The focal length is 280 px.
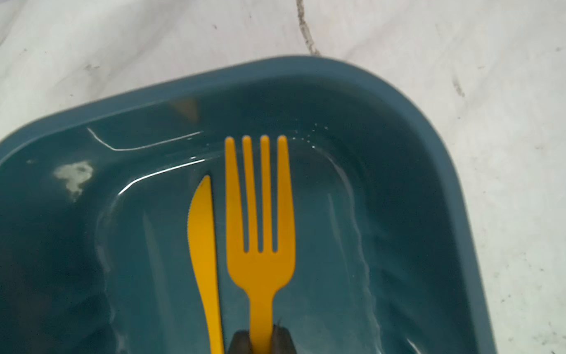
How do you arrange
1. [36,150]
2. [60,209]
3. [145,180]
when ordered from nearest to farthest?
1. [36,150]
2. [60,209]
3. [145,180]

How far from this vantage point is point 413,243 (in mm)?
110

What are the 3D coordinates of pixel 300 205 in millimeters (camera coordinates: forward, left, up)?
(146, -8, -14)

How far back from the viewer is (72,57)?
0.144 metres

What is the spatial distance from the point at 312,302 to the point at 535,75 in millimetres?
156

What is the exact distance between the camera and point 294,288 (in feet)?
0.479

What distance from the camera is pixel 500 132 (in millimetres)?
153

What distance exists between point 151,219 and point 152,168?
2.5 cm

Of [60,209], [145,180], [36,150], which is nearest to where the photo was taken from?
[36,150]

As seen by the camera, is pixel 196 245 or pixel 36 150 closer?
pixel 36 150

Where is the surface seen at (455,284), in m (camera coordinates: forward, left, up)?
(0.090, -0.052, -0.031)

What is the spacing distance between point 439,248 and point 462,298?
0.048ft

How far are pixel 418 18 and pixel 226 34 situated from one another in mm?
98

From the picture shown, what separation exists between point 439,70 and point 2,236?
0.662ft

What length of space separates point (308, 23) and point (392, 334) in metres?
0.152

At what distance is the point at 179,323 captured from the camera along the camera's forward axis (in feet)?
0.463

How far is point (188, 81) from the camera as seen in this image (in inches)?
3.27

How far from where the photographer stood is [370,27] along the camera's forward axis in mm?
150

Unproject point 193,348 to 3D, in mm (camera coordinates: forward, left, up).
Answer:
(141, 48, -85)

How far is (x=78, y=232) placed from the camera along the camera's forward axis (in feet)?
0.413

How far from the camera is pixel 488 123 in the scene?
0.153 meters

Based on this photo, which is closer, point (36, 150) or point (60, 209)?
point (36, 150)
